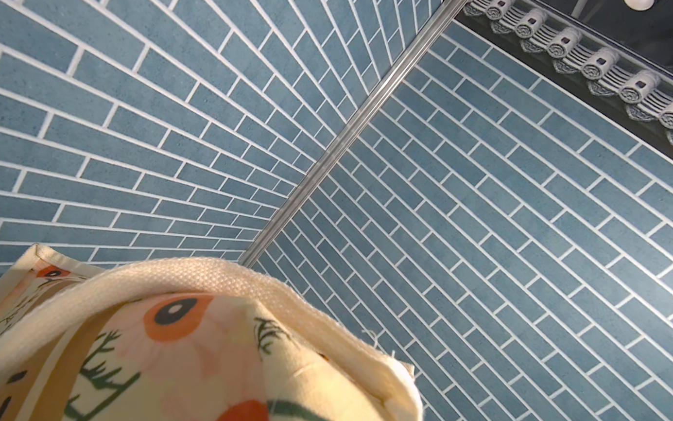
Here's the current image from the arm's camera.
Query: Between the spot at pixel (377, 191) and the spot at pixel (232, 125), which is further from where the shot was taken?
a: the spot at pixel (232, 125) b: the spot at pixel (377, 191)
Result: b
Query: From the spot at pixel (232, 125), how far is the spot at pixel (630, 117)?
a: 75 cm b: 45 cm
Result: a
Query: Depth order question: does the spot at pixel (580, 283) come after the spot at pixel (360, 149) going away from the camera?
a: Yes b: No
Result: b
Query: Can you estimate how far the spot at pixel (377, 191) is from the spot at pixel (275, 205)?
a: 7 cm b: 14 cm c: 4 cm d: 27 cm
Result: d
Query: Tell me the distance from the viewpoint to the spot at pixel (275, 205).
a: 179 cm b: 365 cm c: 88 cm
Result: c
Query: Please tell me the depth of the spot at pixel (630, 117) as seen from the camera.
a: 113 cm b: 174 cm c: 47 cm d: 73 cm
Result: d
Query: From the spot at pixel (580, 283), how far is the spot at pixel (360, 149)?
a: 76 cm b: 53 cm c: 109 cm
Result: b
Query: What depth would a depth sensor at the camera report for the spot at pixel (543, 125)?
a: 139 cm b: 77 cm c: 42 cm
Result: b
